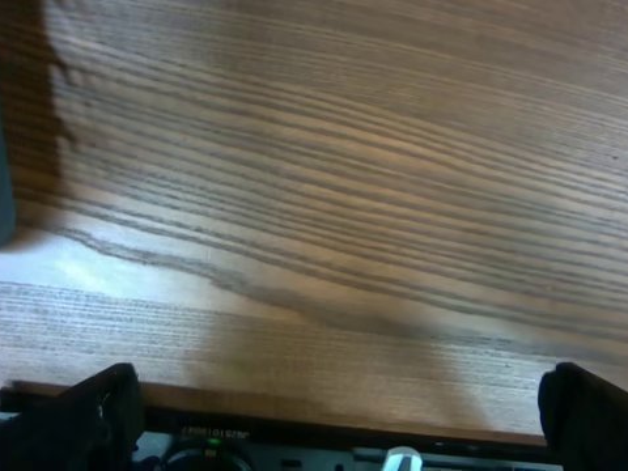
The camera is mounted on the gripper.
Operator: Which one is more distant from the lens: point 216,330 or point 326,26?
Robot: point 216,330
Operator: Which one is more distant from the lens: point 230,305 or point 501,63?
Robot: point 230,305
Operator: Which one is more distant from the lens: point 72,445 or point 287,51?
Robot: point 287,51
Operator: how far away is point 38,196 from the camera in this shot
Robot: 26.4 centimetres
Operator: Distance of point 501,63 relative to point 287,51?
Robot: 12.6 centimetres
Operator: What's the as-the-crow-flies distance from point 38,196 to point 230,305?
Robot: 13.1 centimetres
